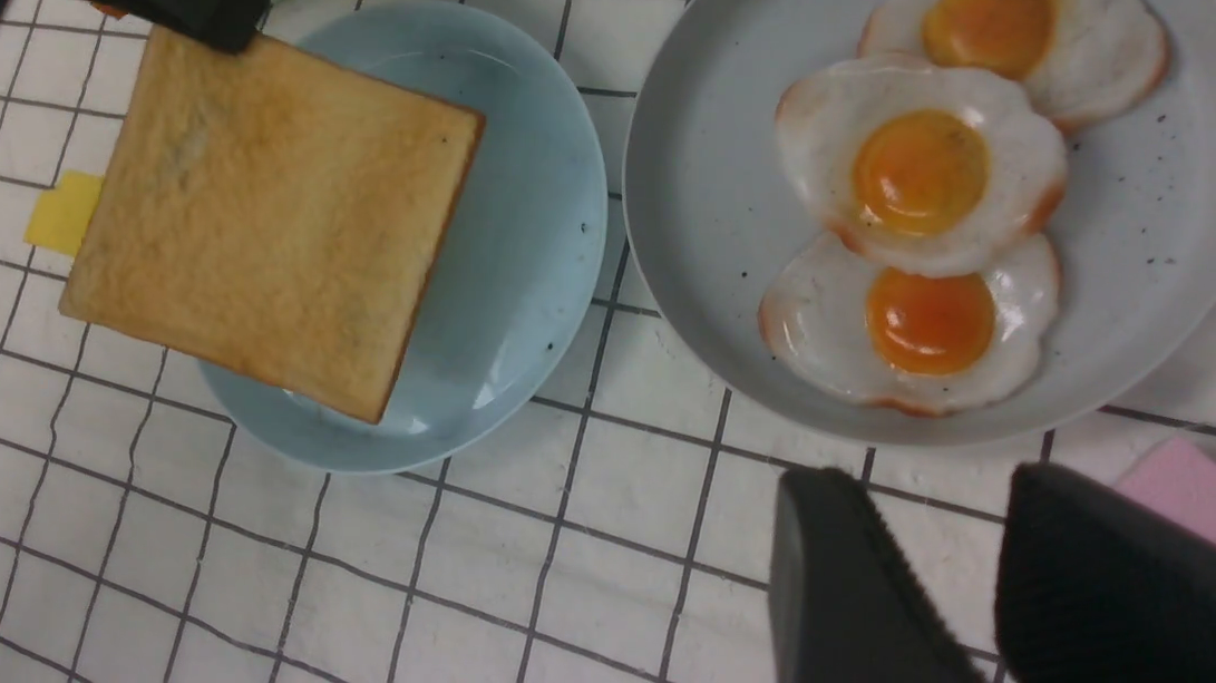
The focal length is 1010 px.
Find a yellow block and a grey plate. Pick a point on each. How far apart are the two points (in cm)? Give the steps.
Yellow block: pixel (62, 208), depth: about 44.2 cm
Grey plate: pixel (714, 216), depth: about 36.2 cm
Difference in the image plane: about 26.9 cm
Depth difference = 44.2 - 36.2 = 8.0 cm
Distance = sqrt(difference in the image plane^2 + depth difference^2) = sqrt(26.9^2 + 8.0^2) = 28.1 cm
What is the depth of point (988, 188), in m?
0.31
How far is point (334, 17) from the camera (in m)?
0.45
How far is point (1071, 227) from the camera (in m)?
0.32
